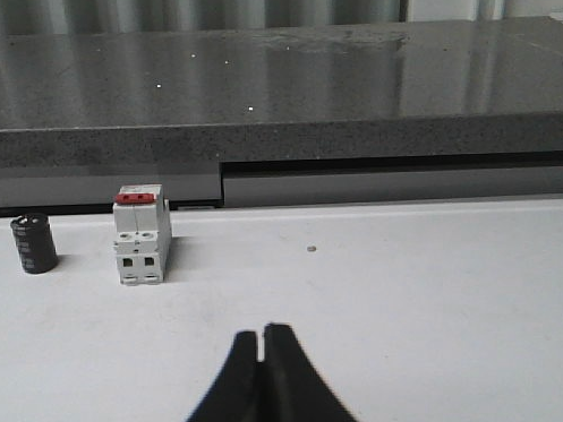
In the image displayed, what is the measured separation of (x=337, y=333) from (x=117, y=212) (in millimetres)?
197

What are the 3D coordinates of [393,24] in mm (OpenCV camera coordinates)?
(204, -342, 1041)

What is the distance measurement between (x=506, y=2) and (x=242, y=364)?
1.157 metres

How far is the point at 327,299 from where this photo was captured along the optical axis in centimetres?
44.1

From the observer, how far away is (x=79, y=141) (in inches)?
20.95

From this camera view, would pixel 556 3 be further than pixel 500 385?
Yes

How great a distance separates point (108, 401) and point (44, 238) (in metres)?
0.177

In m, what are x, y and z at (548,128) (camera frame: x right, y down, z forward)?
(0.256, -0.079, 0.552)

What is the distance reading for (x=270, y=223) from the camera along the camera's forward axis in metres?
0.554

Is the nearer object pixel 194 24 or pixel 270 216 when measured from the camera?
pixel 270 216

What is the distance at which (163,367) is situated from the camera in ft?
1.223

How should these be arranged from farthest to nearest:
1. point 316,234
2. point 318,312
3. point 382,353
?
point 316,234 > point 318,312 > point 382,353

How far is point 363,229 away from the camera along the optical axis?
1.781 feet

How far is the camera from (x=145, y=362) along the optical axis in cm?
37.7

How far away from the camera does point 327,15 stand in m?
1.030

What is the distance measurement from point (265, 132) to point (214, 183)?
3.09 inches

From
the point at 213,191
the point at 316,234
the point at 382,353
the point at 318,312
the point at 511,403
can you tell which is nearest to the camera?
the point at 511,403

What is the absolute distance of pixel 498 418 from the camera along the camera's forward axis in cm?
33.6

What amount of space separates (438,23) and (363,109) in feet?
1.877

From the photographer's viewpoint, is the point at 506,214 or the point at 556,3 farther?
the point at 556,3

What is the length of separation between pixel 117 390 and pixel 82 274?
0.151 m

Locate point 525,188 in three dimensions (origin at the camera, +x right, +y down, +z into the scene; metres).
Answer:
(0.256, -0.024, 0.604)

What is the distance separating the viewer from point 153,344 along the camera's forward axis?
39.3cm
